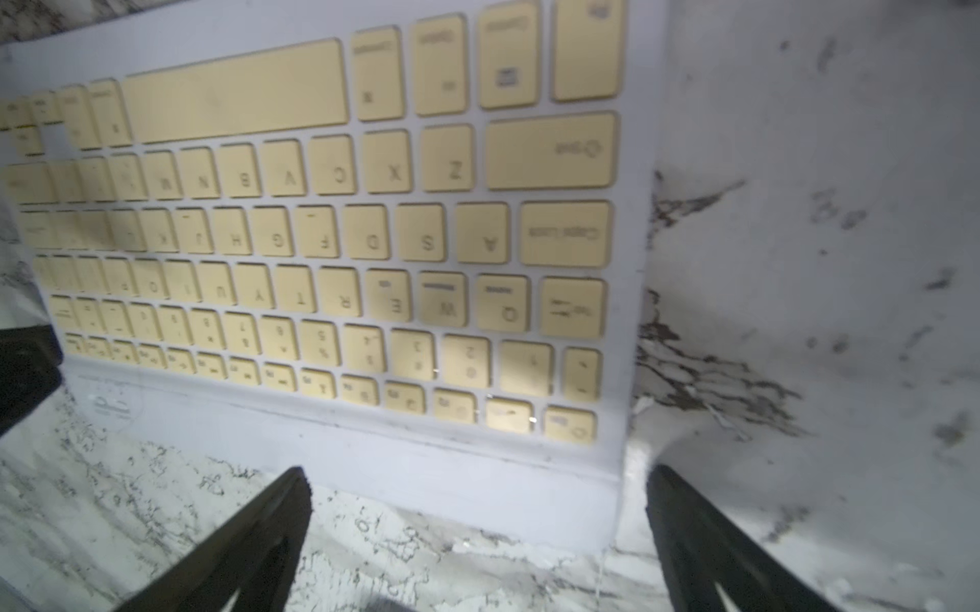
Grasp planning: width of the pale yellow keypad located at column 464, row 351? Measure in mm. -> I'd estimate 15 mm.
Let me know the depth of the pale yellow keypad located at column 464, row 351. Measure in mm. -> I'd estimate 102 mm.
